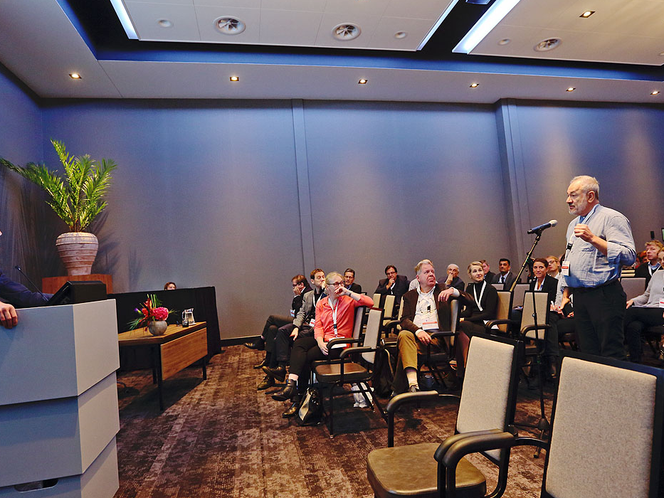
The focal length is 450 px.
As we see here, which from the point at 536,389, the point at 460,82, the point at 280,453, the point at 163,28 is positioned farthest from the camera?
the point at 460,82

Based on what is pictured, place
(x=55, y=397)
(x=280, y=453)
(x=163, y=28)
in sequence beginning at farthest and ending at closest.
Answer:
(x=163, y=28), (x=280, y=453), (x=55, y=397)

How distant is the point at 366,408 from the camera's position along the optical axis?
383 cm

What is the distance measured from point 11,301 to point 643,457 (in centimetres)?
307

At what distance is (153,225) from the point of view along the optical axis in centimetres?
754

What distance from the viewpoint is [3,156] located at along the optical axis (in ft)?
19.9

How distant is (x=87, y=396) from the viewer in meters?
2.21

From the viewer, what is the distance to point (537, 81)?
7620mm

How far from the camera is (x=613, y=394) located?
45.7 inches

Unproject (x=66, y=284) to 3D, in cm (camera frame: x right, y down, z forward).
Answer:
(-129, 18, 221)

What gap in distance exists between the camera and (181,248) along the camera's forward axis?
7605mm

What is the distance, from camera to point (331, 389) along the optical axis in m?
3.27

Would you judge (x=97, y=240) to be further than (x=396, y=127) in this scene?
No

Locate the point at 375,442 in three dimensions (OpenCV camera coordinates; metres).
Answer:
(0.30, 1.32, 3.03)

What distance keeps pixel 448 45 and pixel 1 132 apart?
6.40m

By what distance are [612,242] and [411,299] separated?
2.02m

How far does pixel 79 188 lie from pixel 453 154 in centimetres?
627

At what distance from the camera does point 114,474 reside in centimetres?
255

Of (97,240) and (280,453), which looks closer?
(280,453)

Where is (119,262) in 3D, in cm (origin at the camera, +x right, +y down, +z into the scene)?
(-345, 23, 740)

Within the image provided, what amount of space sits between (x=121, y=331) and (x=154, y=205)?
249 cm

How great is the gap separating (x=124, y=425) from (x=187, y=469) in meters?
1.31

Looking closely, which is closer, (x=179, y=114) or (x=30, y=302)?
(x=30, y=302)
